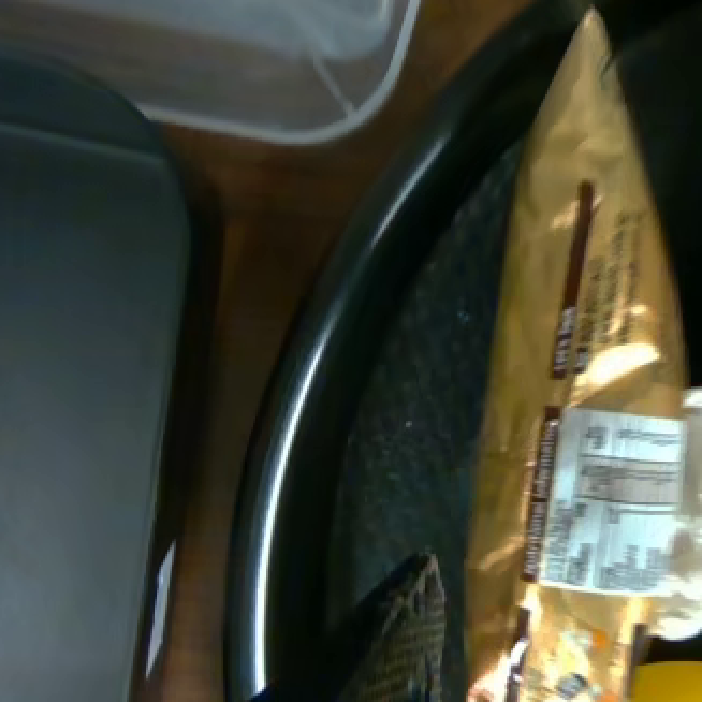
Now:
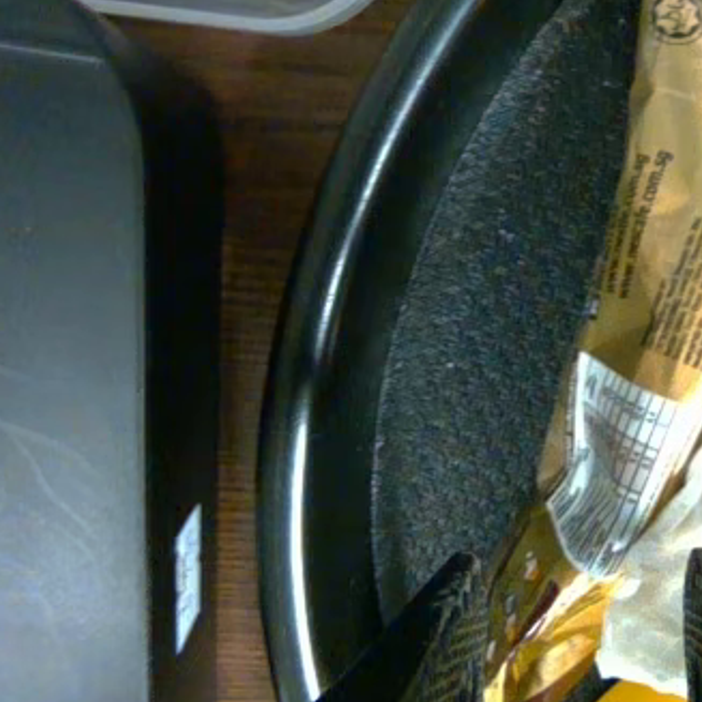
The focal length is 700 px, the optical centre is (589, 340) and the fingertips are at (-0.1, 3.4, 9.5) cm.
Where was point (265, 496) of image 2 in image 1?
[244, 516]
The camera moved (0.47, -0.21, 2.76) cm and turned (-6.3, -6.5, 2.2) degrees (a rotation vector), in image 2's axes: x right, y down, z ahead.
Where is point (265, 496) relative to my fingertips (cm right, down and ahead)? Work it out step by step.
In image 1: (244, 516)
Lens distortion: small
Corrected for the turn = (244, 516) rotated by (6.3, 6.5, -2.2) degrees = (349, 441)
Shift in x = 349 - 265 = 84 px
Pixels from centre = 349 - 589 = -240 px
Depth = (focal length * move right - pixels from centre * move ahead) / shift = (700 * 0.47 - (-240) * 2.76) / 84 = (329 - (-662.4)) / 84 = 991.4 / 84 = 11.8 cm
Right of the camera = (x - centre x) * depth / focal length = (265 - 589) * 11.8 / 700 = -5.5 cm
Down from the camera = (y - centre y) * depth / focal length = (496 - 340) * 11.8 / 700 = 2.6 cm
From the fingertips = (right, down, depth) - fingertips = (-5.5, 2.6, 11.8) - (-0.1, 3.4, 9.5) = (-5.4, -0.8, 2.3) cm
Between the fingers? no
